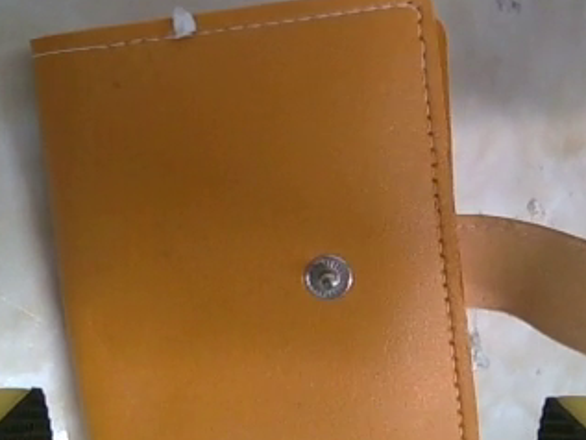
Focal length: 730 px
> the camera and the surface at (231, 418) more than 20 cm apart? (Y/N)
N
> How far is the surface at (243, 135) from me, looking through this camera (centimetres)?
13.1 cm
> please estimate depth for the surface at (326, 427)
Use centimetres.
14.5 cm
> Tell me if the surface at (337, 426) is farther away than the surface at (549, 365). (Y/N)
N
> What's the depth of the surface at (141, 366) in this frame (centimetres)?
14.1 cm
